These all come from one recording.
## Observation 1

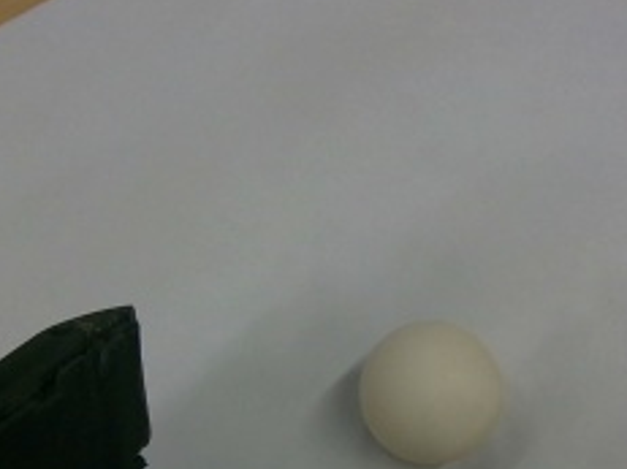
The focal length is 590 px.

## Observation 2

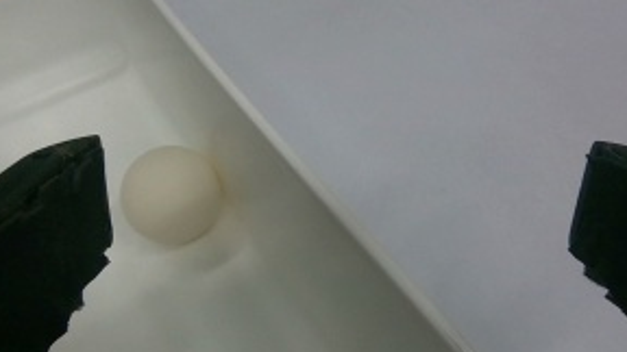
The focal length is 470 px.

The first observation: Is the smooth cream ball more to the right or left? Right.
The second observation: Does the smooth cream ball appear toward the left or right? Left.
